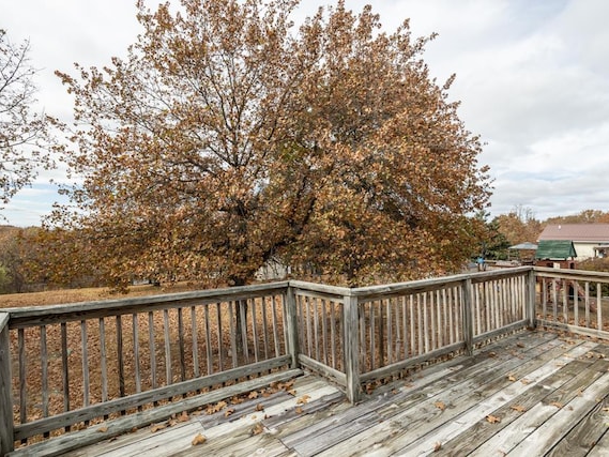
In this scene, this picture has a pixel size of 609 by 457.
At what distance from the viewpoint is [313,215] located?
542 centimetres

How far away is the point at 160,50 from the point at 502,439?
282 inches

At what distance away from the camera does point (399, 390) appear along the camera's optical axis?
10.3 feet

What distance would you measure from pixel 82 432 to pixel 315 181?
4.40 meters

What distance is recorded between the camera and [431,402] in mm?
2869

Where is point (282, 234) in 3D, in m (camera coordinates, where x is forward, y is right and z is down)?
(5.73, -0.41, 0.12)

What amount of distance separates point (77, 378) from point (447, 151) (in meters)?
9.33

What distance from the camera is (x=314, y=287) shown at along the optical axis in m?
3.32

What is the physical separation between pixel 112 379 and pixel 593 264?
18.9m

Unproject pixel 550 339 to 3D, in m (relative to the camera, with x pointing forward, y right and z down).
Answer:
(4.52, 3.57, 1.61)

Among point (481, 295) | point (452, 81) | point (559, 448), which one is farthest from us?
point (452, 81)

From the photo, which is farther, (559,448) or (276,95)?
(276,95)

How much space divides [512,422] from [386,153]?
398 centimetres

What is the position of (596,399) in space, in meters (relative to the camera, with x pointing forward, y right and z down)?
(2.84, 2.66, 1.56)

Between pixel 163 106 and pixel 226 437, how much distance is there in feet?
18.7

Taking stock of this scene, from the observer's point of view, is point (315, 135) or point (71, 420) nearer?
point (71, 420)

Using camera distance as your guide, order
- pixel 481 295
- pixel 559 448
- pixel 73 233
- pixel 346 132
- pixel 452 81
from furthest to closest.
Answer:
pixel 452 81 > pixel 346 132 > pixel 73 233 > pixel 481 295 > pixel 559 448

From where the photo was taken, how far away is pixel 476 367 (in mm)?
3648

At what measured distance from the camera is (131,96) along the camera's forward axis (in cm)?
567

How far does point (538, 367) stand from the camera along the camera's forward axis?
360cm

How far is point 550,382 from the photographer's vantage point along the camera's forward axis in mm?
3212

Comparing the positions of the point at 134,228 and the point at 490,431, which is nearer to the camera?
the point at 490,431

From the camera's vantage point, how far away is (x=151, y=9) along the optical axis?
227 inches
